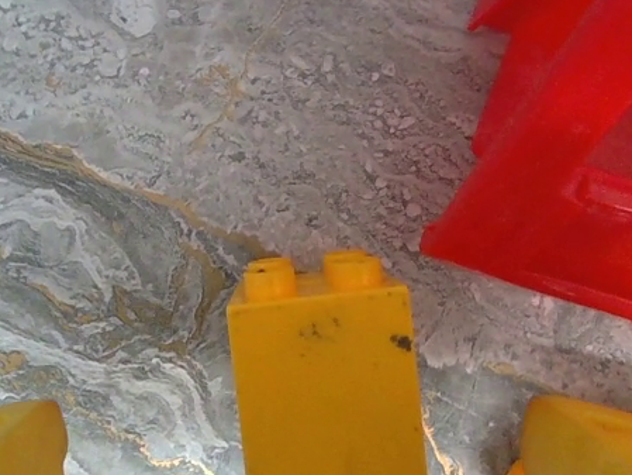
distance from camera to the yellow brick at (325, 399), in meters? 0.096 m.
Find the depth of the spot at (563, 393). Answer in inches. 5.2 in.
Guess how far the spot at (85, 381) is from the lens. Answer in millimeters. 124 mm.
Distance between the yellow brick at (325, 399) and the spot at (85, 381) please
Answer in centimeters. 6.1 cm.
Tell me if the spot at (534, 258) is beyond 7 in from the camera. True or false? False.
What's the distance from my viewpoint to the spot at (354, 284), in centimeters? 9.8 cm.
